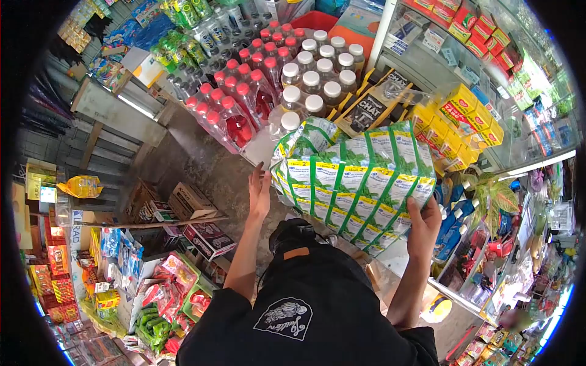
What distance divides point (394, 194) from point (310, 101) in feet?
0.884

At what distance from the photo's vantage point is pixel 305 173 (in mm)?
329

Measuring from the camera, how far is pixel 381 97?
1.241ft

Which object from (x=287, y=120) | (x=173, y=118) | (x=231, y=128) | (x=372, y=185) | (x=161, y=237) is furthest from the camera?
(x=173, y=118)

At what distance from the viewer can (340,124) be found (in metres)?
0.381

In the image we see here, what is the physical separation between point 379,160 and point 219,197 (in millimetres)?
1595

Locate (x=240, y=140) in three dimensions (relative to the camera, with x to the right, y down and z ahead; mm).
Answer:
(-191, -145, 552)

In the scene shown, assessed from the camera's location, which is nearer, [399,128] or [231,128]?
[399,128]

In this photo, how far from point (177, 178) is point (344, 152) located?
1879 millimetres

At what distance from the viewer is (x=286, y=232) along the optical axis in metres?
0.703

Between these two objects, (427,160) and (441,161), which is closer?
(427,160)

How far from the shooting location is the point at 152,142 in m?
1.638

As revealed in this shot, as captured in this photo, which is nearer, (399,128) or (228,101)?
(399,128)

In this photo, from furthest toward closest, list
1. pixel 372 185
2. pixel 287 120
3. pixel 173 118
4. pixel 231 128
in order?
pixel 173 118 → pixel 231 128 → pixel 287 120 → pixel 372 185

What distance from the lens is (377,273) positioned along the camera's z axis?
4.154 ft

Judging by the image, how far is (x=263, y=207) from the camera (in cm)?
46.8

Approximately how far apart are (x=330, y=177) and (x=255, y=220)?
24.0 cm

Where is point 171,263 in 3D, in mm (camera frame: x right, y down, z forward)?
(-811, 480, 898)

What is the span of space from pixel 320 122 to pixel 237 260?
382 mm

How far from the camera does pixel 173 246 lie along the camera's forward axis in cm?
108.9

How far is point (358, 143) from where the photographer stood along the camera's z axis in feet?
0.989

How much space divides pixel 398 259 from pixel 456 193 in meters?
0.279

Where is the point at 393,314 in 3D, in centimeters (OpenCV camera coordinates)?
(22.5, 31.2, 34.0)
